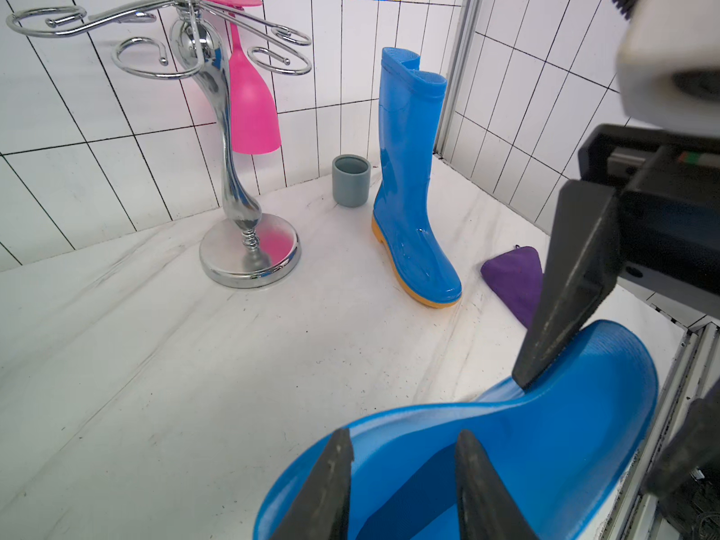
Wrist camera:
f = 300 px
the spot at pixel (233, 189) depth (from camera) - 16in.
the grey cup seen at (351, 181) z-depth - 22in.
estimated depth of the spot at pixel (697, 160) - 4in.
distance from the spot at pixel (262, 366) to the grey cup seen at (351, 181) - 13in.
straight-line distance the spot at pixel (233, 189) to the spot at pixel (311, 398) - 11in.
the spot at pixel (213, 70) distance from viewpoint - 13in.
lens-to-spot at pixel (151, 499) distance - 12in.
